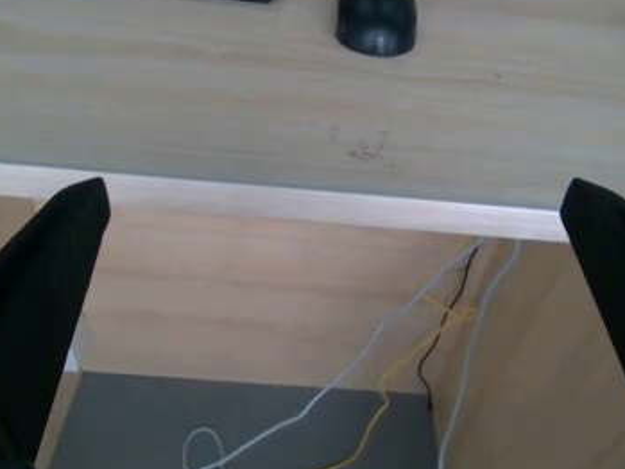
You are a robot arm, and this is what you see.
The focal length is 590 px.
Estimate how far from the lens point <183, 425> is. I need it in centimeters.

Somewhere near 114.4 centimeters.

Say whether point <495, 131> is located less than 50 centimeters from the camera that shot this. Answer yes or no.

Yes.

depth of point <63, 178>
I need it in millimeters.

About 255 millimeters.

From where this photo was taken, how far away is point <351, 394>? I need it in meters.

That's 1.195 meters.

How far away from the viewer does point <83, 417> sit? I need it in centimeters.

114.5 centimeters from the camera.

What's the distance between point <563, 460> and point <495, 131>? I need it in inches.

Close to 22.0 inches.

